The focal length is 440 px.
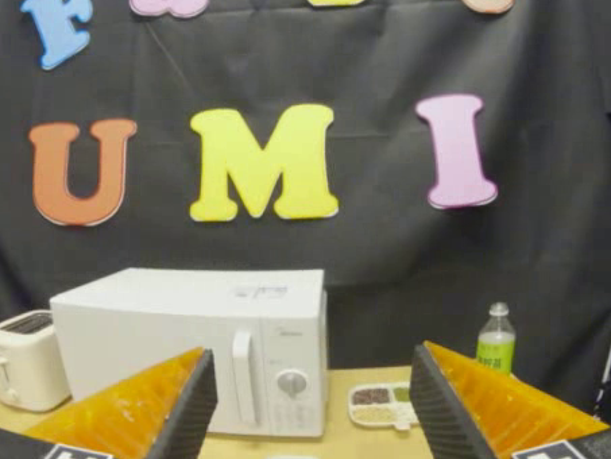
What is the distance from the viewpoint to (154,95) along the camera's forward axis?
0.968 m

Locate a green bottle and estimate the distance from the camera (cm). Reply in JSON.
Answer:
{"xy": [495, 339], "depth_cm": 62.3}

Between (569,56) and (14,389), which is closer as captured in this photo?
(14,389)

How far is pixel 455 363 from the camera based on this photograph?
0.132 metres

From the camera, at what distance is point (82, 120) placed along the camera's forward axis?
3.101ft

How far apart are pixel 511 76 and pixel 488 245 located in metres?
0.467

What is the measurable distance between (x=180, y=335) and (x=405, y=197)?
61.1cm

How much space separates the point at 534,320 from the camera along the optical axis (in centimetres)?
90.8

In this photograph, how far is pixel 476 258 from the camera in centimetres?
94.1

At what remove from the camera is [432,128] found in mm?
951

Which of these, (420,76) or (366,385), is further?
(420,76)

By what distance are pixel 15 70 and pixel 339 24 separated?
0.871 m

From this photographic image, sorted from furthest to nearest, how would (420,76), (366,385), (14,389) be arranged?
(420,76) > (366,385) > (14,389)

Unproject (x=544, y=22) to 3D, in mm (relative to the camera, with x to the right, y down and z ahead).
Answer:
(649, -605, 896)

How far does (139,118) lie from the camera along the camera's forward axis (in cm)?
97.0

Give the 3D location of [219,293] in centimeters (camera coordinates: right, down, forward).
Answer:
(-14.0, 12.1, 69.2)

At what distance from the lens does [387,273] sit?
3.179ft

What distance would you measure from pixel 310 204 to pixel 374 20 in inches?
21.81
